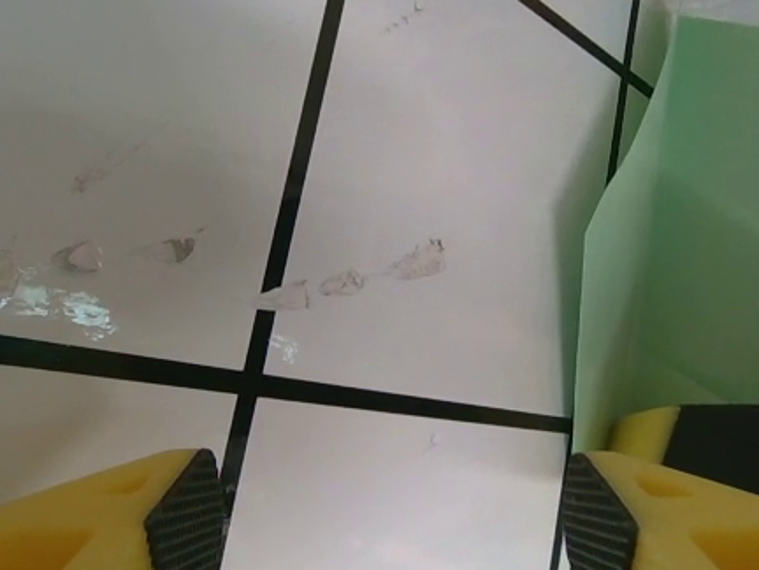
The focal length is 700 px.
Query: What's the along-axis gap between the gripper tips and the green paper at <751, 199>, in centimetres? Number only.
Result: 12.4
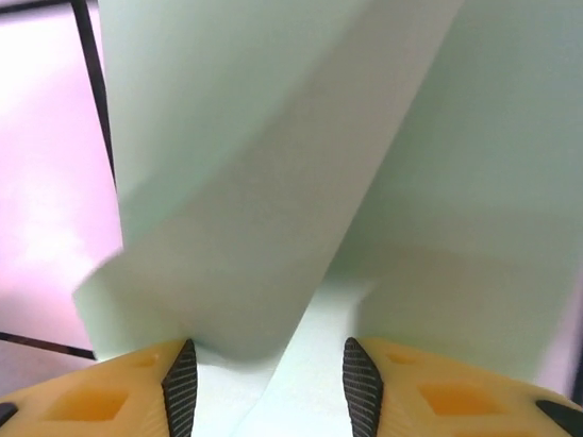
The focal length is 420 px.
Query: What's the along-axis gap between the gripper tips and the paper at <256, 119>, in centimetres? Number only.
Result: 1.5
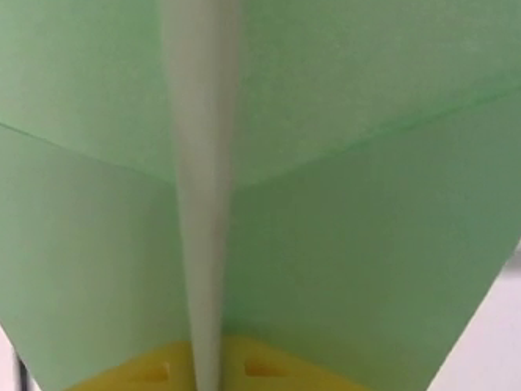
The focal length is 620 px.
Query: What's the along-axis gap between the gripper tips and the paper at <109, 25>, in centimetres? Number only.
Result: 1.3
